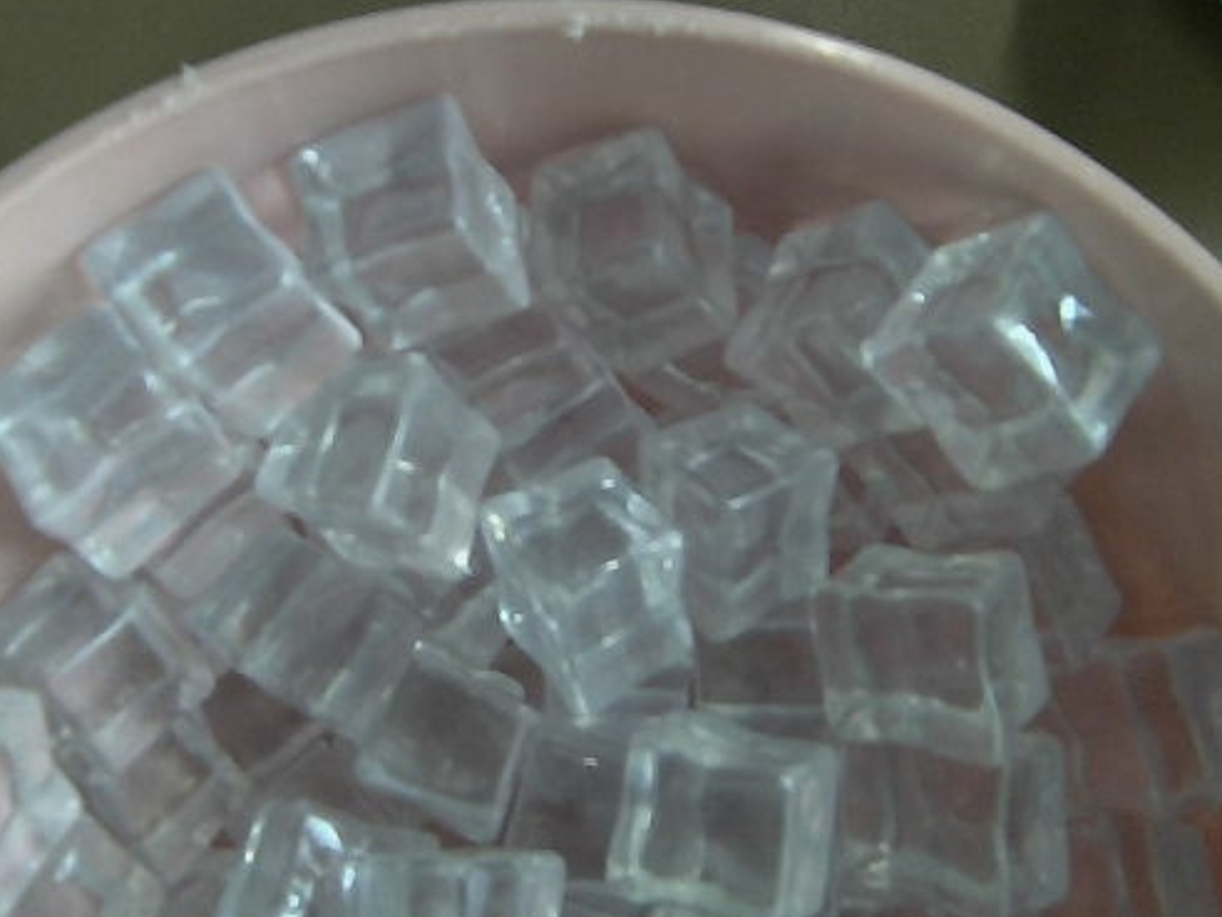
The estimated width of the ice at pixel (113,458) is 2 cm.
